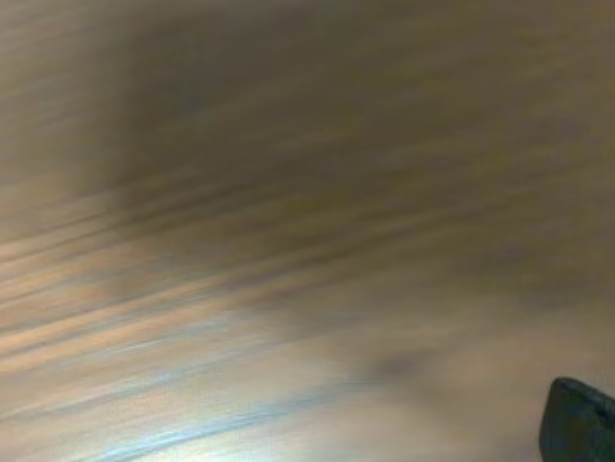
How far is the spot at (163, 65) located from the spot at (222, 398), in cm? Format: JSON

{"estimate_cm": 9.5}

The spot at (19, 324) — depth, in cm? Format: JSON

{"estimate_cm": 16.4}

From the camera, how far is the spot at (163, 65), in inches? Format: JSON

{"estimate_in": 6.7}

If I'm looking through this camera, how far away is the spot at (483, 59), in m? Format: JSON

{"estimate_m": 0.176}

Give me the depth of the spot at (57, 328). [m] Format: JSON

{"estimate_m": 0.165}

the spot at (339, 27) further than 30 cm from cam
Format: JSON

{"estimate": false}

